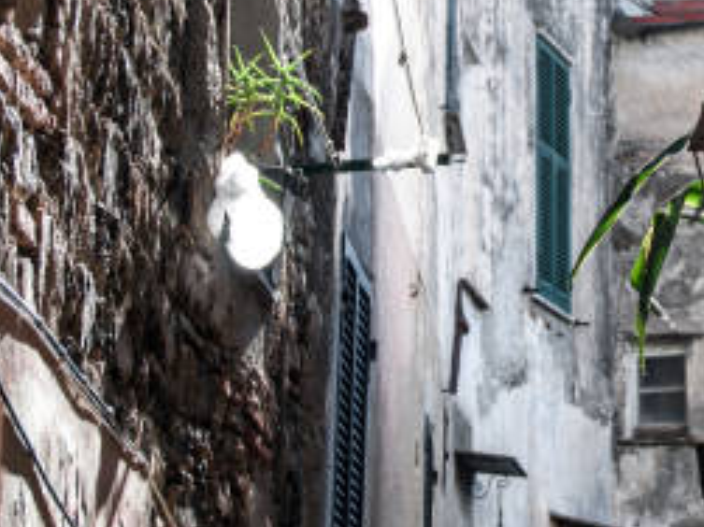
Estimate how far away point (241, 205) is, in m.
5.945
